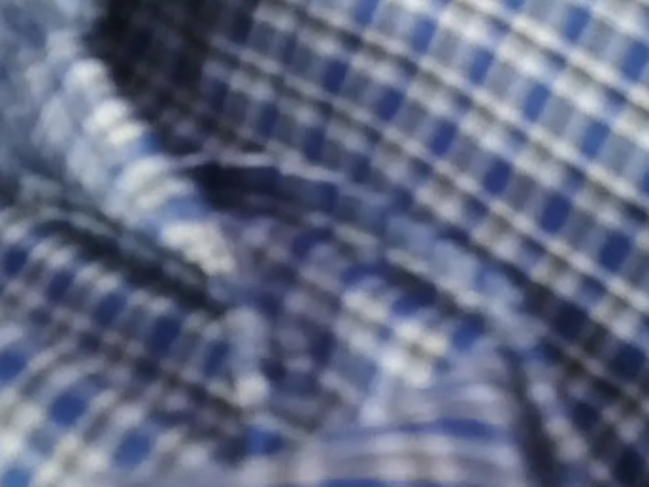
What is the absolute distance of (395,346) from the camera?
0.089 metres

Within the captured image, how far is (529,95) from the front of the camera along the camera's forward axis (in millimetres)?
90

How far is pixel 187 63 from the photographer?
0.110 meters

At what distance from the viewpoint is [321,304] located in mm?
93
